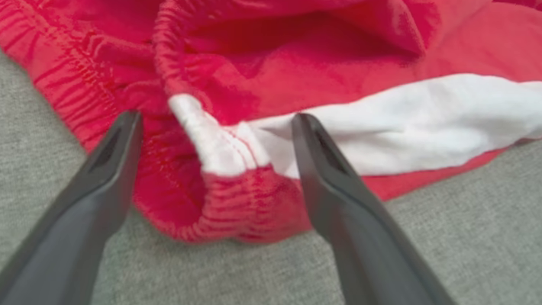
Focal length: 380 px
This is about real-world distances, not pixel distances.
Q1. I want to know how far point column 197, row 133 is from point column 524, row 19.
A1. 7.6 in

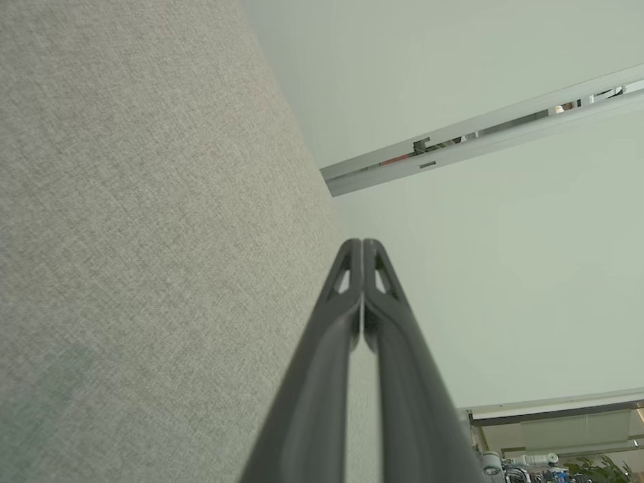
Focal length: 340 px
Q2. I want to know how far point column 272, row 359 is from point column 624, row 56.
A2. 29.6 in

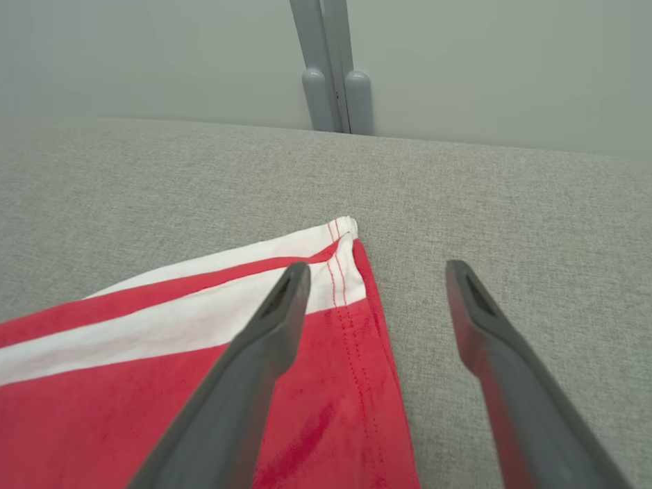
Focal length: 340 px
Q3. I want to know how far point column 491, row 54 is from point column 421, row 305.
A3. 16.5 in

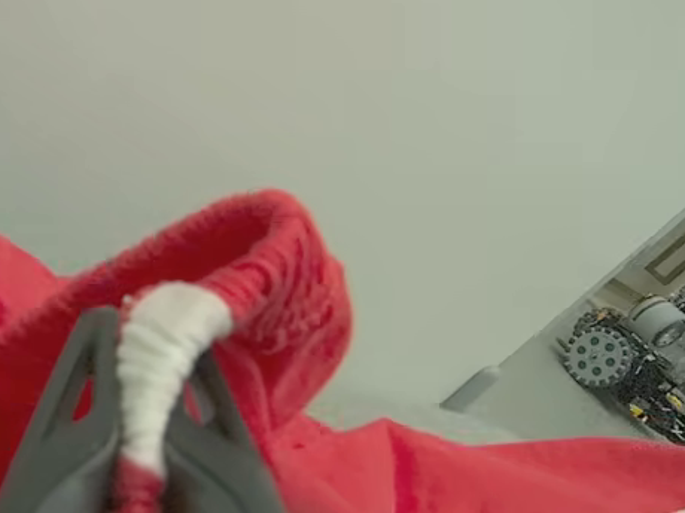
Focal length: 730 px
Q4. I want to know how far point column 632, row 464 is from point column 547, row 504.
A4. 1.9 in

